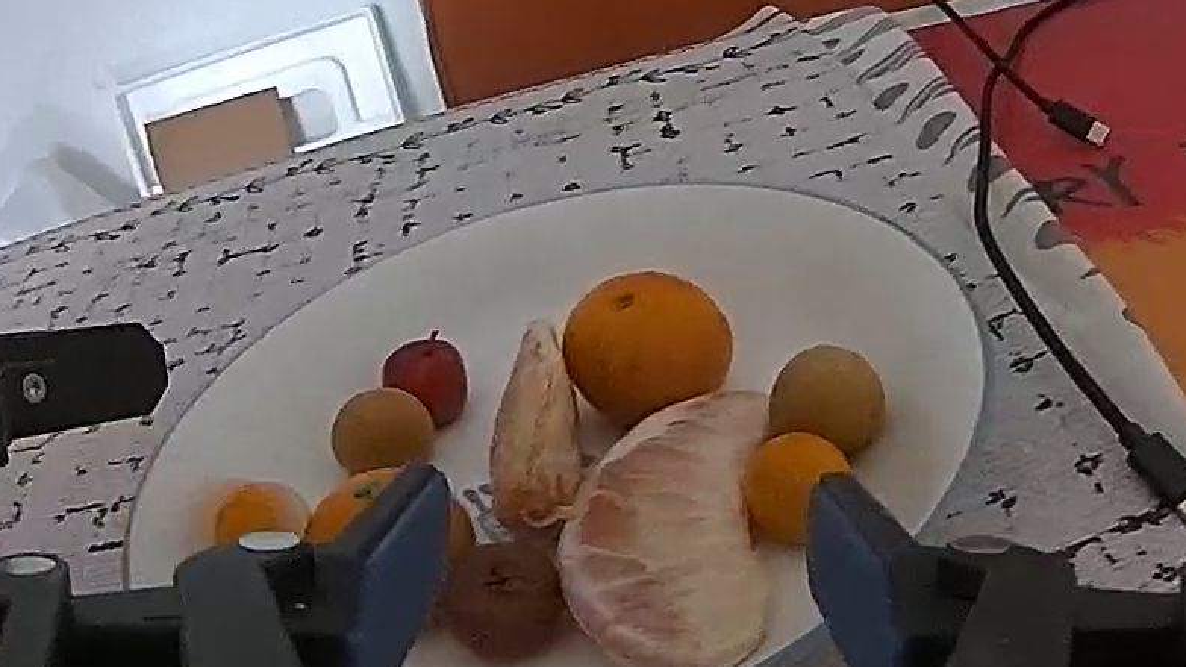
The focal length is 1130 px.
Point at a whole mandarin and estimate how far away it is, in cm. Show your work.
Pixel: (644, 344)
Endpoints: (618, 277), (672, 404)
Size in the image = sqrt((672 - 618)^2 + (404 - 277)^2) = 138 px
Actual size ≈ 3.5 cm
Distance = focal length * actual size / size in the image = 1130 * 3.5 / 138 = 28.7 cm
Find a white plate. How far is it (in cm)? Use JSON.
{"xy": [911, 284], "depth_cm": 27.0}
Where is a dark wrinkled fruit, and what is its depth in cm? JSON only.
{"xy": [500, 599], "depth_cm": 22.6}
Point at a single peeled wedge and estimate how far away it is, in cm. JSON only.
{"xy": [536, 423], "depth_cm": 25.2}
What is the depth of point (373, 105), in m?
1.804
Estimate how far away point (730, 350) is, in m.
0.292
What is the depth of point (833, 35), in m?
0.536
